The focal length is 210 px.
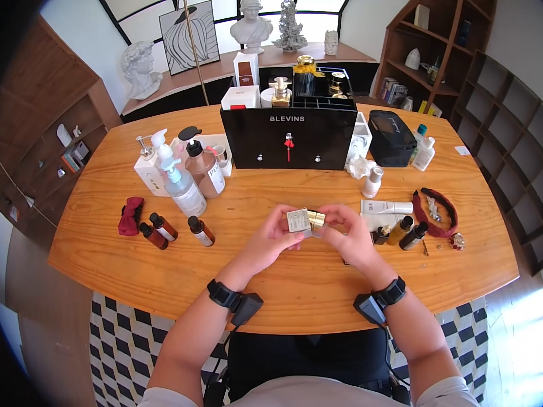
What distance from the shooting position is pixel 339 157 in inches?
22.86

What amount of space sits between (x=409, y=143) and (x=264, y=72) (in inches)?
18.76

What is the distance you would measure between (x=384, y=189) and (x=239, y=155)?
42.7 centimetres

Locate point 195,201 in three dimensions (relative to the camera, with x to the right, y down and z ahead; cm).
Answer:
(-17.9, -0.5, 46.5)

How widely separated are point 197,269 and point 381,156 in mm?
579

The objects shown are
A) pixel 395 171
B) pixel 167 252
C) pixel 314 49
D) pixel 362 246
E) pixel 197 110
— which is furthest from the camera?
pixel 314 49

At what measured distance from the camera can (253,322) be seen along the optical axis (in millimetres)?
363

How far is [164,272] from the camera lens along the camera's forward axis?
1.414ft

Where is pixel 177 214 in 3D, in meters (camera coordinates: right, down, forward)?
(-0.252, 0.028, 0.520)

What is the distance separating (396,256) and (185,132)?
1.757 feet

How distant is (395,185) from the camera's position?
19.96 inches

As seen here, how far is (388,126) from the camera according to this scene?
50.0 centimetres

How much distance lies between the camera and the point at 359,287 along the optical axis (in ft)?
1.226

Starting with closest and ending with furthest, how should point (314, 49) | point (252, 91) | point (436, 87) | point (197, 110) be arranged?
1. point (252, 91)
2. point (197, 110)
3. point (436, 87)
4. point (314, 49)

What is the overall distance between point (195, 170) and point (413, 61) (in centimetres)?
246.2

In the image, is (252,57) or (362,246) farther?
(252,57)

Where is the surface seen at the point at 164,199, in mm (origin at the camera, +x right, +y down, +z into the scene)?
(-314, -11, 555)

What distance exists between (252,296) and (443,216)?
0.530m

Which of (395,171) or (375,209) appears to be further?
(395,171)

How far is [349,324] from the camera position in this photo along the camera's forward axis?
1.111 feet

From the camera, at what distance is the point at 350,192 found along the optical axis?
508 mm

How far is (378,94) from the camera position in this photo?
208.9 centimetres

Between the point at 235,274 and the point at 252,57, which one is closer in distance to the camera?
the point at 235,274
